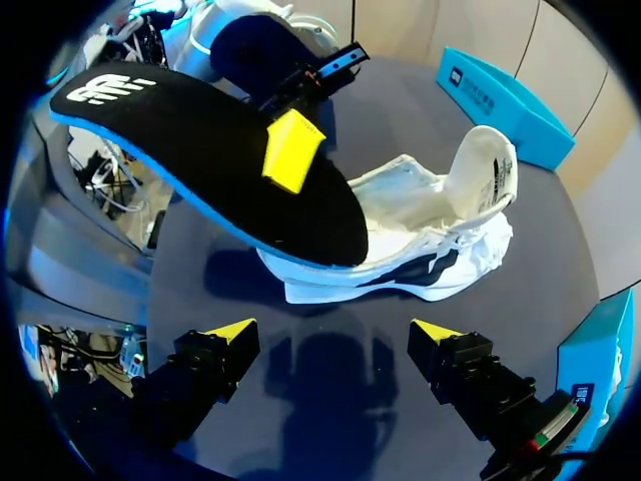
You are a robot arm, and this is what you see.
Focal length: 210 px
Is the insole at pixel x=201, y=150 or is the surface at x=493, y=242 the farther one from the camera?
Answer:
The surface at x=493, y=242.
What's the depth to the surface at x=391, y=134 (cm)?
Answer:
Around 32.5 cm.
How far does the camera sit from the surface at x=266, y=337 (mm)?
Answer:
Around 202 mm.
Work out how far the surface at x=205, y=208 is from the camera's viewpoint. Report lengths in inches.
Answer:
Around 2.8 in.
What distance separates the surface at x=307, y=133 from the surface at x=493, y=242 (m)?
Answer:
Around 0.201 m.
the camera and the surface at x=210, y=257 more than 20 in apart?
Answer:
No.
